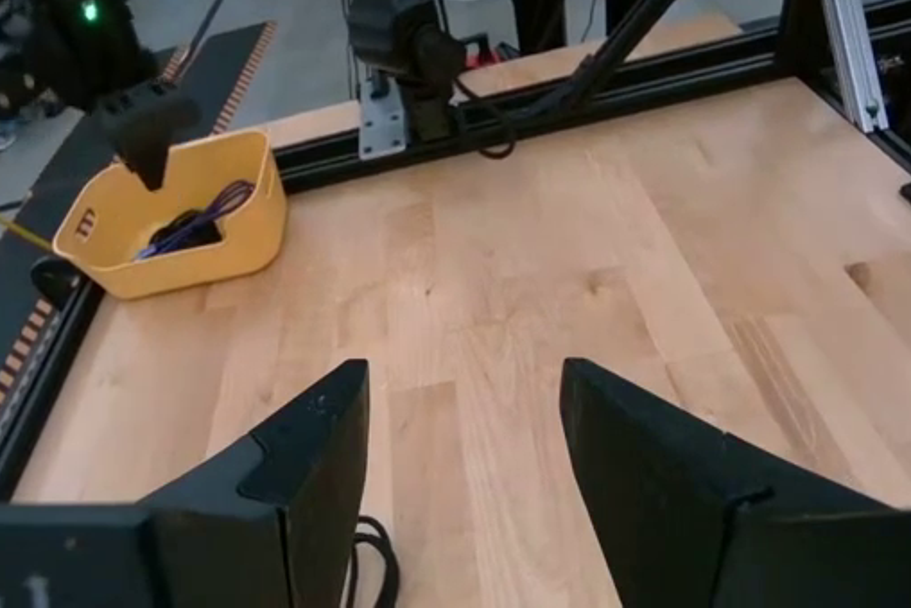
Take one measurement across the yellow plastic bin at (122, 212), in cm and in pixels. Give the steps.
True span ≈ 21.5 cm
Opposite edges: (56, 249), (284, 192)
Apparent span = √((284 - 56)² + (249 - 192)²) = 235 px
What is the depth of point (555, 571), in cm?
31.3
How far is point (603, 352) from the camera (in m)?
0.401
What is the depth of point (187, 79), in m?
3.245
